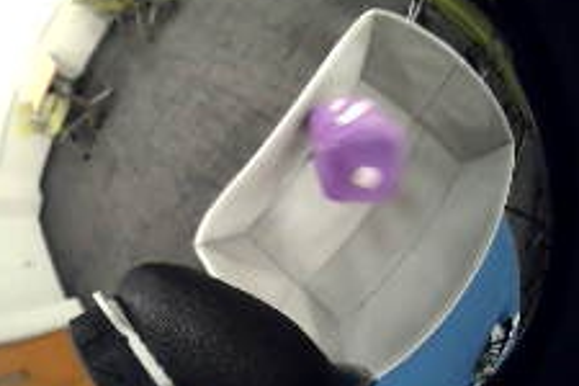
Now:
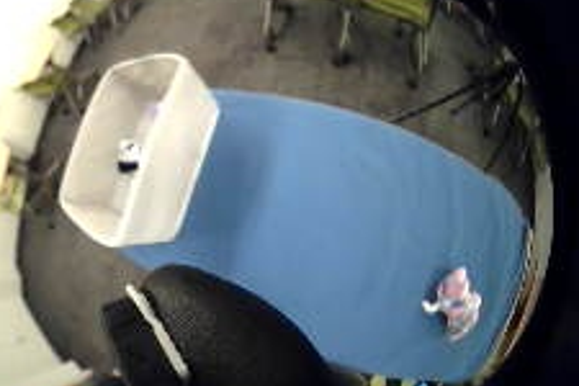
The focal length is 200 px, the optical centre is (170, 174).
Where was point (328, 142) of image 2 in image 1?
out of view
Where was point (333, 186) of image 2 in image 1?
out of view
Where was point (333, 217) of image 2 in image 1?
out of view
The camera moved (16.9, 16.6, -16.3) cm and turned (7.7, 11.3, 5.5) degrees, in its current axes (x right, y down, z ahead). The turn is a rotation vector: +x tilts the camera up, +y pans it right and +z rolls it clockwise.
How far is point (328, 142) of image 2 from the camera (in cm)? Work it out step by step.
In image 1: out of view, so can't triangulate
Estimated depth ≈ 30.6 cm
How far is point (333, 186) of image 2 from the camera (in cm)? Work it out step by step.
In image 1: out of view, so can't triangulate
Estimated depth ≈ 29.1 cm
